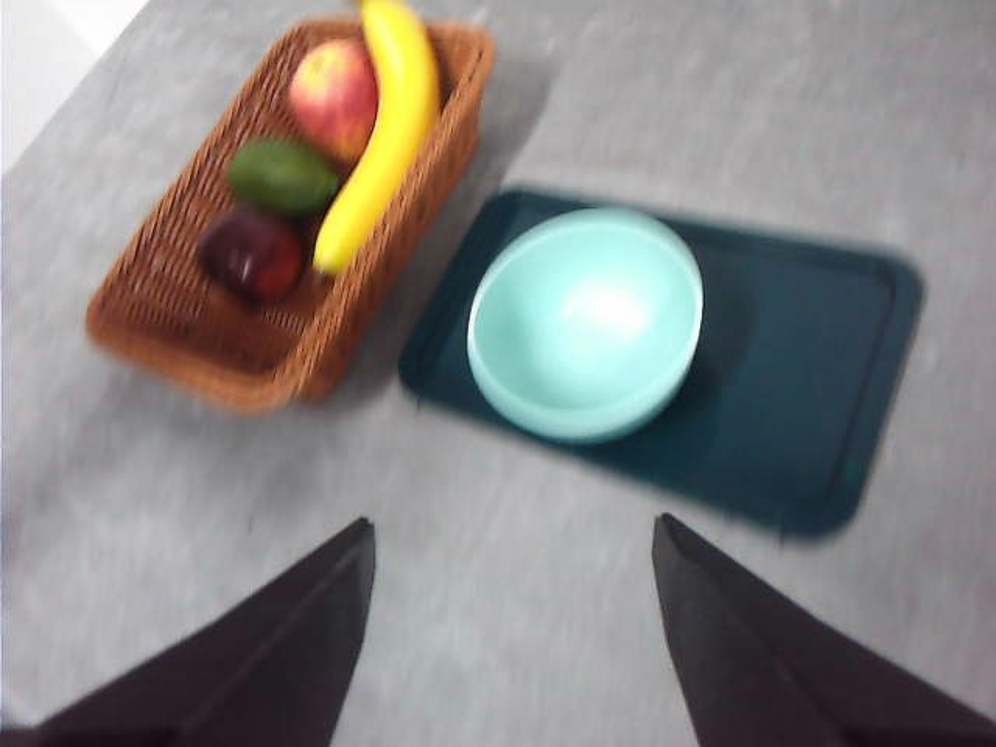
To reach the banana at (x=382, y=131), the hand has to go left.
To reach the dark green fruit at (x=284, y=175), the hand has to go left.
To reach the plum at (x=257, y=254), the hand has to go left.
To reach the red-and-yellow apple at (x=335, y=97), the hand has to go left.
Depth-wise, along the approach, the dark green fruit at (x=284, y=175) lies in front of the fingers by 38.7 centimetres.
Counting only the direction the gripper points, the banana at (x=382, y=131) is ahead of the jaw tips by 39.4 centimetres.
